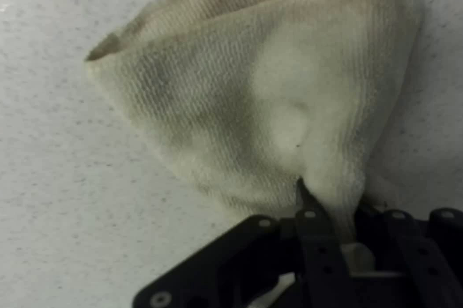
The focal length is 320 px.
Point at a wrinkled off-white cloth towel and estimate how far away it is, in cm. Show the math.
Pixel: (254, 83)
Edge pixels: (89, 54), (385, 121)
Size in the image = √((385 − 89)² + (121 − 54)²) = 303 px
Actual size ≈ 13.6 cm
Depth = focal length × actual size / size in the image = 320 × 13.6 / 303 = 14.4 cm
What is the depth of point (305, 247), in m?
0.100
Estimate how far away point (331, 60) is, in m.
0.136
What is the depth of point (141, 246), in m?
0.213
